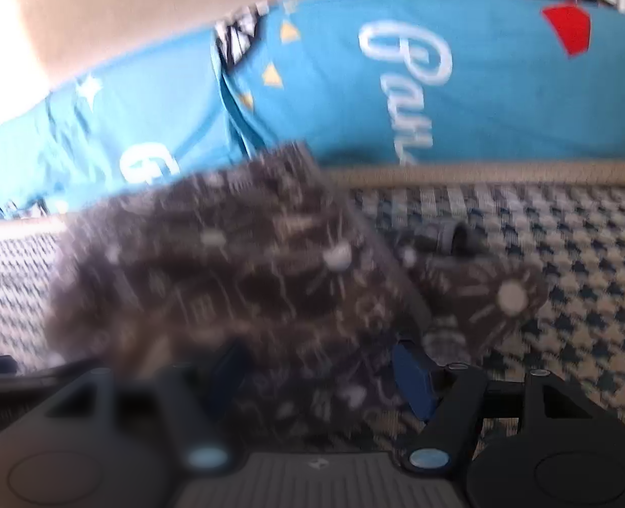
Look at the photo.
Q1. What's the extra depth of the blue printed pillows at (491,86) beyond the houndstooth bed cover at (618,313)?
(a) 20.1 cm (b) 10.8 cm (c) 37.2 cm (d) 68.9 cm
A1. (b)

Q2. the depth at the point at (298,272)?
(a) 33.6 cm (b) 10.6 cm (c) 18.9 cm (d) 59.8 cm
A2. (c)

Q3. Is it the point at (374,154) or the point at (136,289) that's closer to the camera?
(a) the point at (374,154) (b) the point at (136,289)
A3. (b)

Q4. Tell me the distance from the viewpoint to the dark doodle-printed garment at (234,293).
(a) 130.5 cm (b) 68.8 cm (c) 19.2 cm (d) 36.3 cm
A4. (c)

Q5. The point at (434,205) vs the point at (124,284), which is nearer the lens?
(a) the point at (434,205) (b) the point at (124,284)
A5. (b)

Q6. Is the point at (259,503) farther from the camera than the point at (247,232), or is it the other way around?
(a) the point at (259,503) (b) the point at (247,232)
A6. (b)

